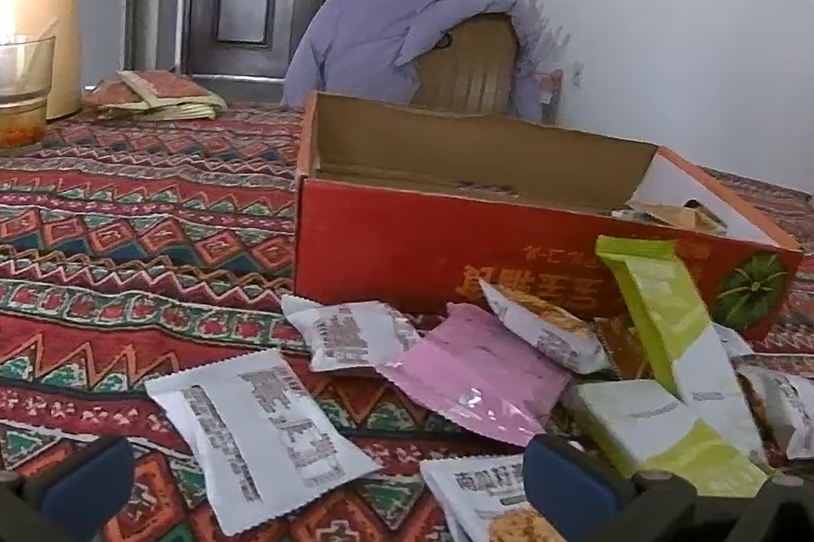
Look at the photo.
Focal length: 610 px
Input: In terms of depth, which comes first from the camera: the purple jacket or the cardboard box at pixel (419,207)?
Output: The cardboard box is closer to the camera.
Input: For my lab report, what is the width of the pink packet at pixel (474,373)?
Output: 62 mm, roughly.
